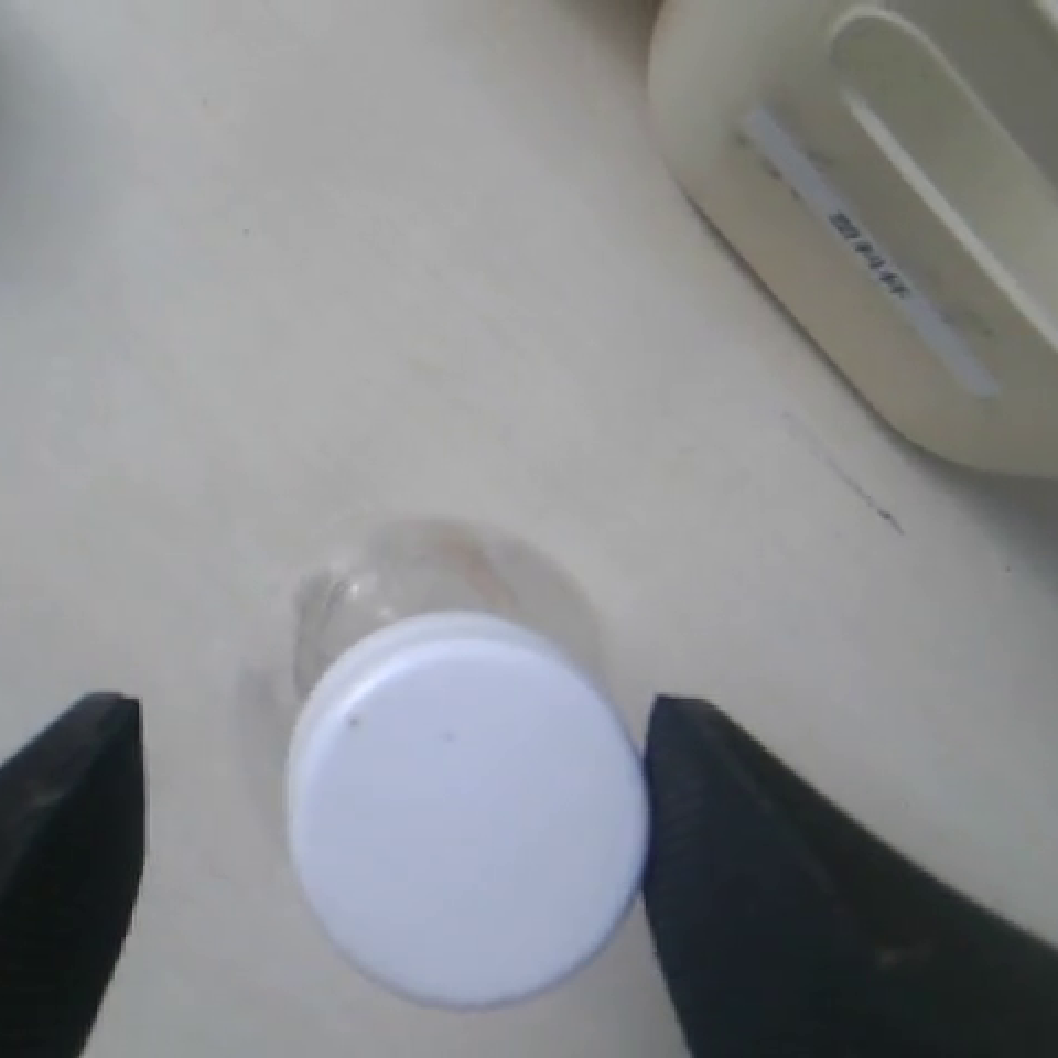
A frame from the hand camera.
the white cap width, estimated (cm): 3.8
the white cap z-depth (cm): 11.4
